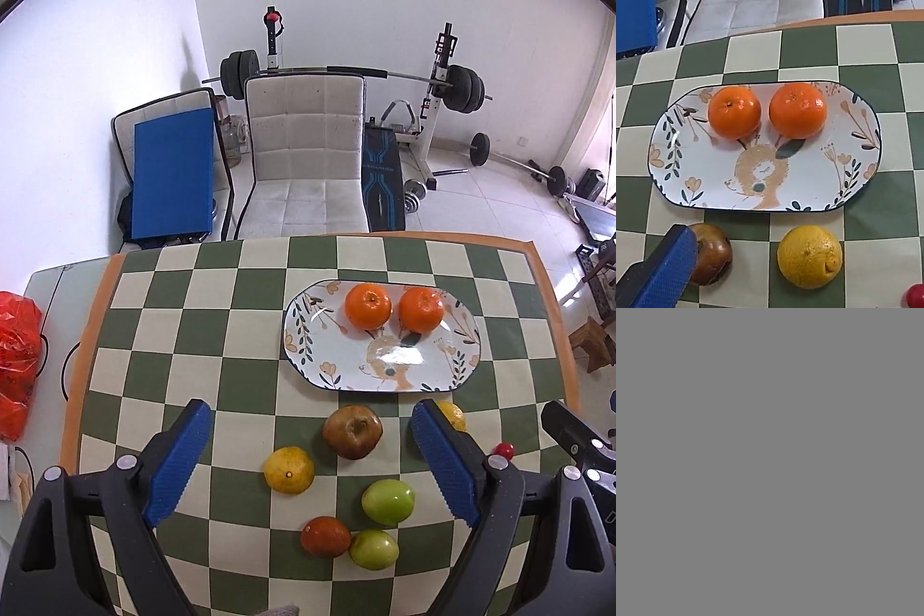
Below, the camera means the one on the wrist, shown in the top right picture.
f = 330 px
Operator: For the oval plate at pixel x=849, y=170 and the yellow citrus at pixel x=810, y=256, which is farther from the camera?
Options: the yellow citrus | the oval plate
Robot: the oval plate
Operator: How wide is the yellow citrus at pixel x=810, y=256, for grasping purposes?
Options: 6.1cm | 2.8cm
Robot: 6.1cm
